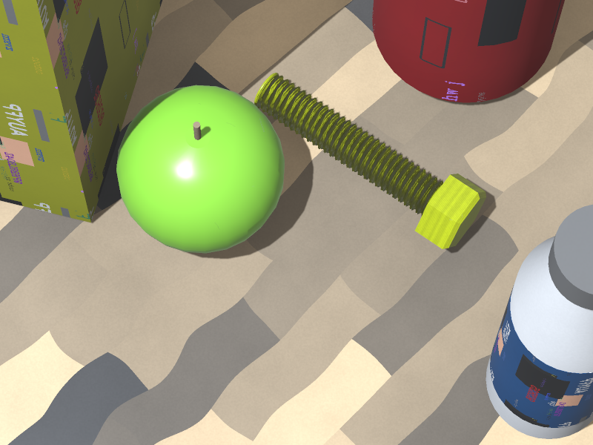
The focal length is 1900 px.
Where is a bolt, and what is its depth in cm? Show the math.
Pixel: (376, 162)
Edges: (262, 85), (471, 225)
Apparent size = √((471 - 262)² + (225 - 85)²) = 252 px
Actual size ≈ 9.5 cm
Depth = focal length · actual size / apparent size = 1900 · 9.5 / 252 = 71.6 cm
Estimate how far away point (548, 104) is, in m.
0.74
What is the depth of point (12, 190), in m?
0.71
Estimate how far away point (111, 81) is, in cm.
69.3
